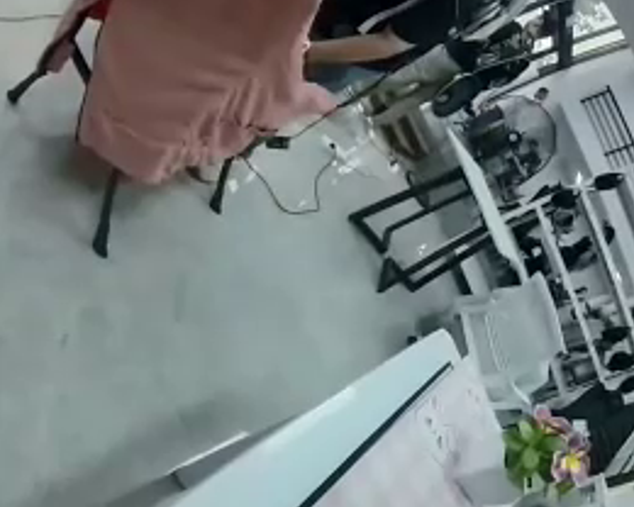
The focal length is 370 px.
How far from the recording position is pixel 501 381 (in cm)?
148.7

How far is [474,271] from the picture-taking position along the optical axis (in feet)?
11.276

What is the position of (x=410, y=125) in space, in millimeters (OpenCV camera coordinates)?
(798, -1230, 3603)

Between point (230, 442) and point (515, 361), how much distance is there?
1255 mm

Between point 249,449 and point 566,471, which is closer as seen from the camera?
point 249,449

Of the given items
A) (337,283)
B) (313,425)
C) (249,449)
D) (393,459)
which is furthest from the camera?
(337,283)

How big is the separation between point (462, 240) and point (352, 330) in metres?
0.754

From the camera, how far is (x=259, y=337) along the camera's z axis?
52.50 inches

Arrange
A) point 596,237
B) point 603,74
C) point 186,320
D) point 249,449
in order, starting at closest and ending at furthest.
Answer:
1. point 249,449
2. point 186,320
3. point 596,237
4. point 603,74

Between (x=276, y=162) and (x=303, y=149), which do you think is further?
(x=303, y=149)

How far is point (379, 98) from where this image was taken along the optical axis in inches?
131.49

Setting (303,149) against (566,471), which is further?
(303,149)

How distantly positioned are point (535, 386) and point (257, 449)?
220.8 cm

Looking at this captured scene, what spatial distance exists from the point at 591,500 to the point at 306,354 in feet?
7.524

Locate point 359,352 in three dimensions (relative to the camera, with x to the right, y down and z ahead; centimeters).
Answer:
(18.1, 44.7, 171.1)

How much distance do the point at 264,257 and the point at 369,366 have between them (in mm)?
679

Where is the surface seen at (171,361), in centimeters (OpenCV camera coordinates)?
(-40.8, 26.8, 104.9)

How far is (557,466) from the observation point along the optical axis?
0.263m

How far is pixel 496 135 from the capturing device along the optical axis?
3.735 m

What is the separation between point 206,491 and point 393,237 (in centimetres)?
246.3

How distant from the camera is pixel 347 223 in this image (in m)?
2.226

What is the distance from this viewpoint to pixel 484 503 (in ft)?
1.092

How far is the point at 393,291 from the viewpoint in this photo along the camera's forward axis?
7.419 ft
